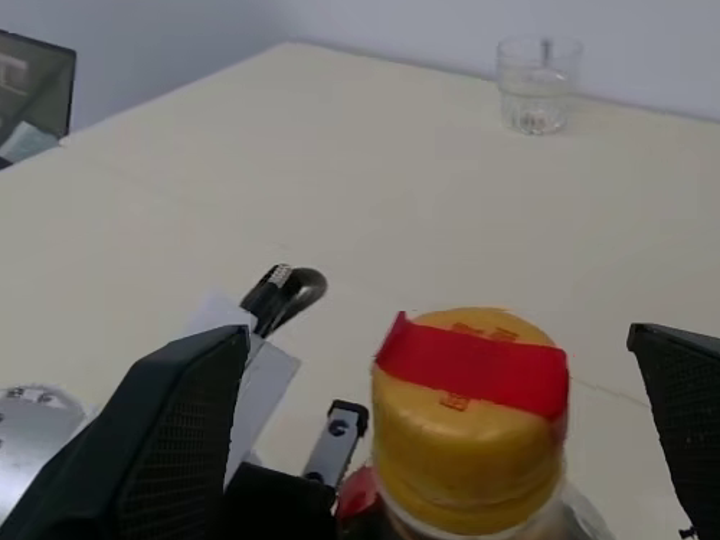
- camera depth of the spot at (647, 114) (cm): 58.4
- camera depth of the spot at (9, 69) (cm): 92.3
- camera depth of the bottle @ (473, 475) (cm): 7.5
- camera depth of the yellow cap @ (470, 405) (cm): 7.7
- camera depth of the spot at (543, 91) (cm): 55.4
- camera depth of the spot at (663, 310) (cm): 36.7
